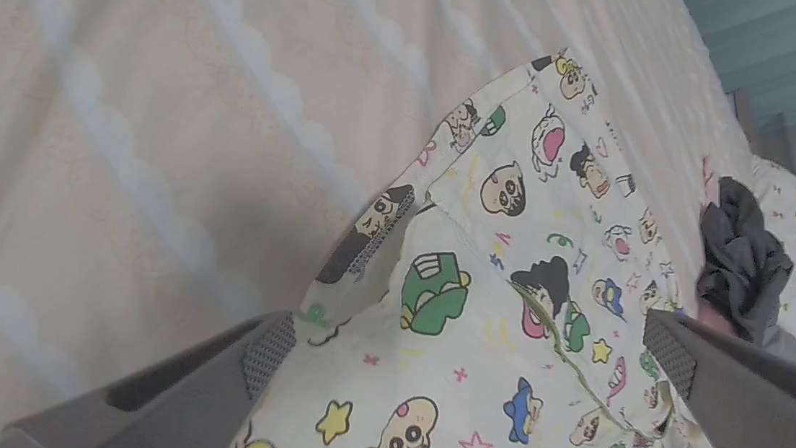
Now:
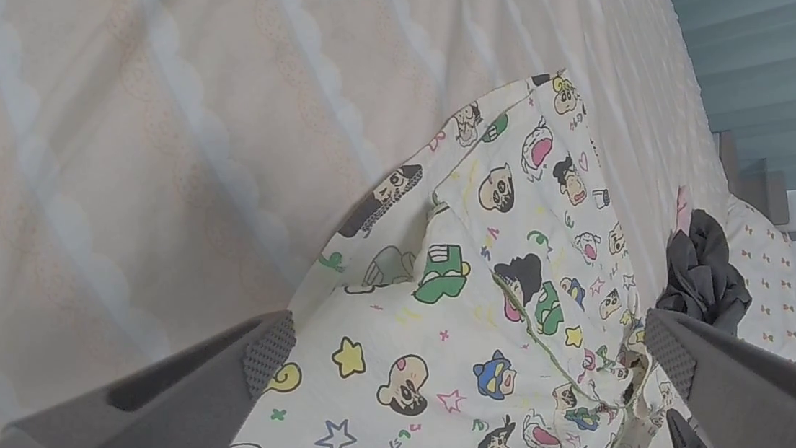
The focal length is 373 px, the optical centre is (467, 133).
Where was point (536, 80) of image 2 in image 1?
[537, 64]
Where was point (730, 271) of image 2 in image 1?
[767, 238]
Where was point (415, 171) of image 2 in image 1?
[405, 193]
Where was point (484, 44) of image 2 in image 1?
[471, 32]
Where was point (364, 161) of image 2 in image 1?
[342, 191]
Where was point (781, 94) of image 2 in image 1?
[790, 45]
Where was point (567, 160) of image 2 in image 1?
[583, 149]
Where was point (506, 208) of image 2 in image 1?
[517, 210]
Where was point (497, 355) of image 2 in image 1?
[523, 384]
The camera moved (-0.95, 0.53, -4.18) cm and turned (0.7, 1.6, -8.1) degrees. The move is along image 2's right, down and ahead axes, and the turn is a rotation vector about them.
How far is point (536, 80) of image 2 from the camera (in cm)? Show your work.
Match in image 1: (537, 64)
Lens distortion: small
Corrected for the turn = (537, 64) rotated by (-0.7, -1.6, 8.1) degrees = (535, 79)
Disparity in x = 535 - 536 = -1 px, too small to triangulate
Depth by eye ≈ 37.3 cm
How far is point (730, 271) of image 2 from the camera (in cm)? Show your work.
Match in image 1: (767, 238)
Lens distortion: too large to triangulate
Depth by eye ≈ 64.3 cm
